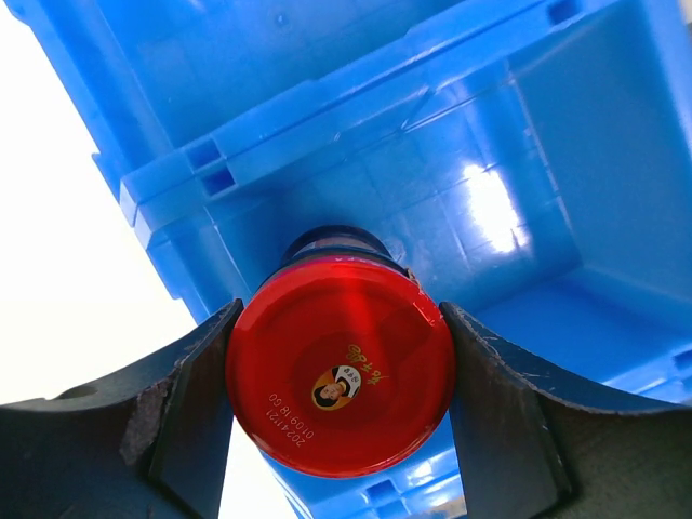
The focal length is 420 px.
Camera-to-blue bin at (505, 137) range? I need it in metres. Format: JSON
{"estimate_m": 0.25}

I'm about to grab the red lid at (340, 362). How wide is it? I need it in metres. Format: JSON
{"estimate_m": 0.06}

